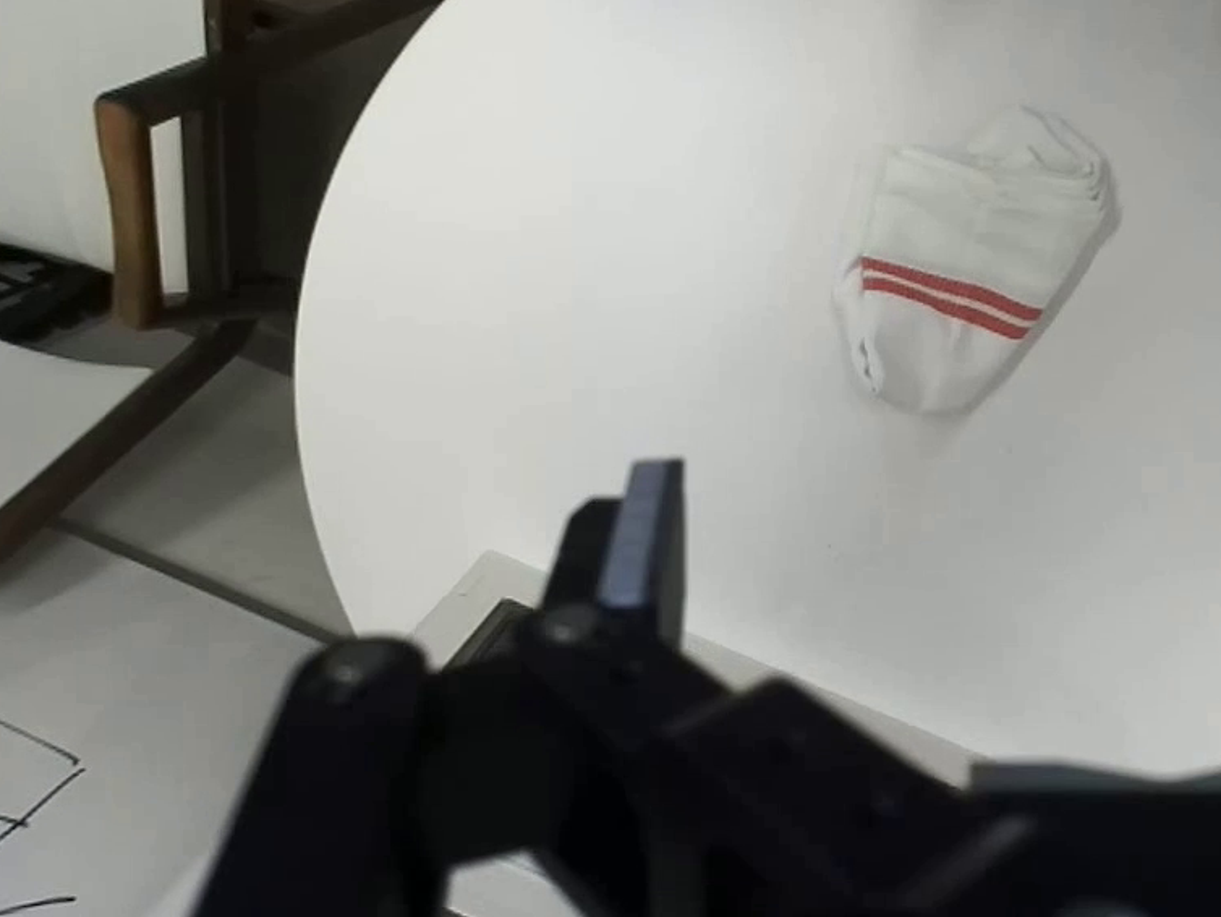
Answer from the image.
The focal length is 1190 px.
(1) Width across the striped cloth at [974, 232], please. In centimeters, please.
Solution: 15.2 centimetres
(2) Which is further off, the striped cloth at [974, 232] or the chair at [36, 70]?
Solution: The chair
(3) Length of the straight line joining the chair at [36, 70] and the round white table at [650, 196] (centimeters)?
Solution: 94.1 centimetres
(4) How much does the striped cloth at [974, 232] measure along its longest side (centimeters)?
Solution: 22.3 centimetres
